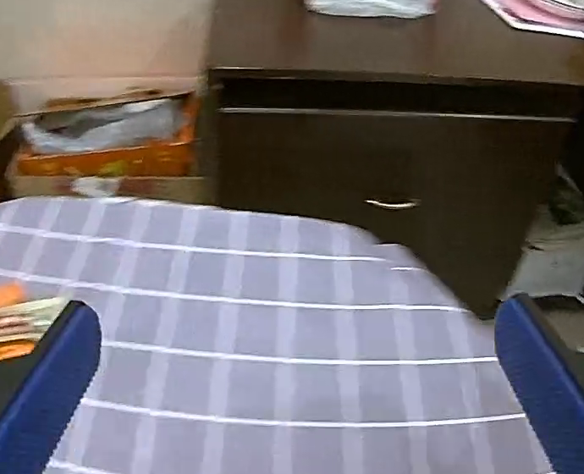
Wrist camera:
When you look at this photo, can you tell me which of the two, the surface at <582, 311> or the surface at <371, 153>, is positioned farther away from the camera that took it?
The surface at <582, 311> is further away.
the surface at <252, 422> or the surface at <229, 272> nearer to camera
Should be the surface at <252, 422>.
Give me the depth of the surface at <469, 157>. Give it in cm.
Roughly 75.4 cm.
Tell me the distance from the viewpoint to the surface at <15, 120>. Give it in cm.
Looks like 101.6 cm.
distance from camera to the surface at <571, 230> in cm?
Looks like 102.2 cm.
